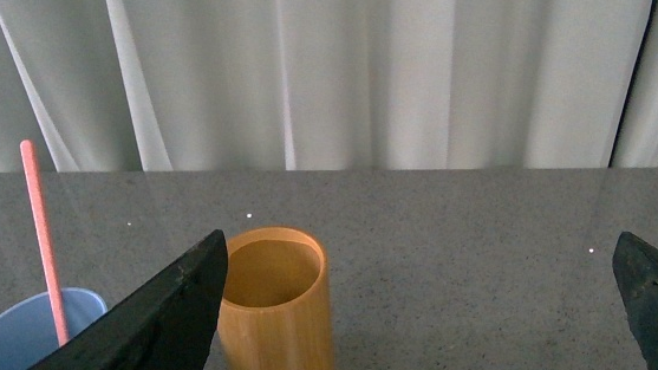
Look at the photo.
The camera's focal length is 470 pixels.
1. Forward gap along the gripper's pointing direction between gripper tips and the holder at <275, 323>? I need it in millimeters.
117 mm
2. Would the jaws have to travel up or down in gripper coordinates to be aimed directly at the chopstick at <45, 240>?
down
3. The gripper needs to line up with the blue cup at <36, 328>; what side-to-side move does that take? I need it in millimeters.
left 243 mm
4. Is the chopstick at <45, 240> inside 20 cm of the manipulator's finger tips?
no
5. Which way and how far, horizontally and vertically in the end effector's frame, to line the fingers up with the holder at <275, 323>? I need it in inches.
left 2.7 in; down 6.8 in
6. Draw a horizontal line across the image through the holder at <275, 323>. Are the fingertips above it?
yes
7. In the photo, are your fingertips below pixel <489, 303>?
no
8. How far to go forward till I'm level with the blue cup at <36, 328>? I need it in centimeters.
13.8 cm
